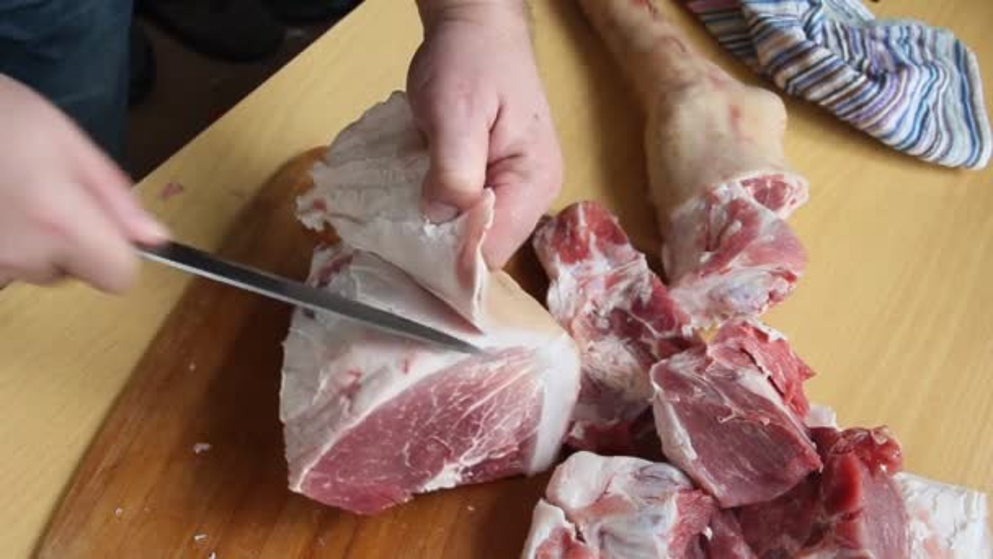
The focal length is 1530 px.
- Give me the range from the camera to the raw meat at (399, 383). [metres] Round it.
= 0.78
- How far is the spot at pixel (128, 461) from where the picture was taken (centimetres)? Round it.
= 81
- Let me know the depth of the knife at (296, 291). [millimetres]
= 758
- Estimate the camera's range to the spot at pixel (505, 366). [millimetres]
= 802
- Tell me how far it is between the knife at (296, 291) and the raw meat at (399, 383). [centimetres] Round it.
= 7
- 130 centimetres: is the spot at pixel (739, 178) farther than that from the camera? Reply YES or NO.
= NO
